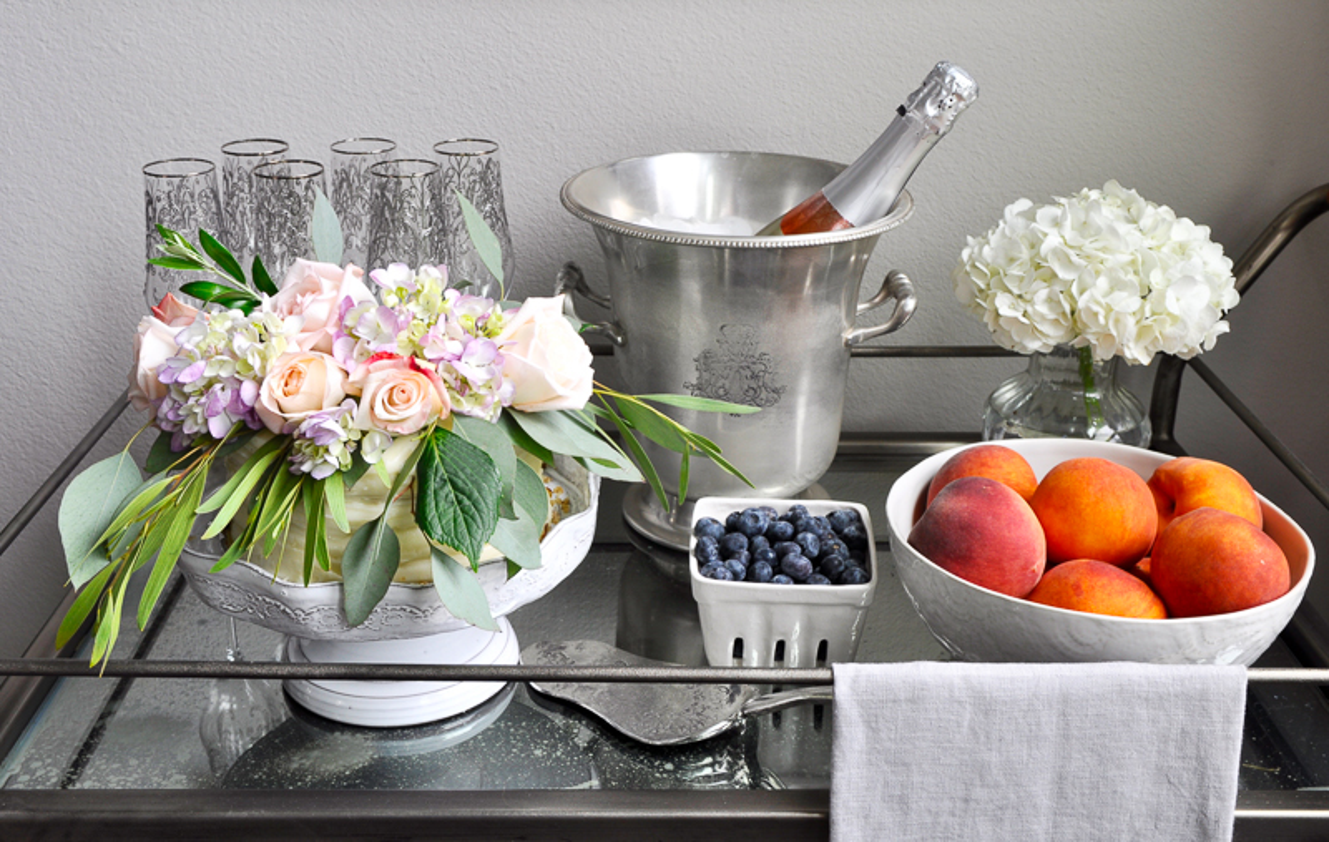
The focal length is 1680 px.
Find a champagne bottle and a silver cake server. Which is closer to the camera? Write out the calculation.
Champagne bottle: at (884, 160), depth ≈ 107.5 cm
Silver cake server: at (658, 701), depth ≈ 97.1 cm
Comparison: 97.1 < 107.5
Closer to the camera: silver cake server
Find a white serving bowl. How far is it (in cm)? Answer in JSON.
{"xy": [1065, 628], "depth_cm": 89.0}
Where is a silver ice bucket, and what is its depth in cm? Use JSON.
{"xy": [733, 313], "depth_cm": 103.7}
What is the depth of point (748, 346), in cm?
104.9
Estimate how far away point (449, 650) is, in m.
0.97
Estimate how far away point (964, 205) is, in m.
1.26
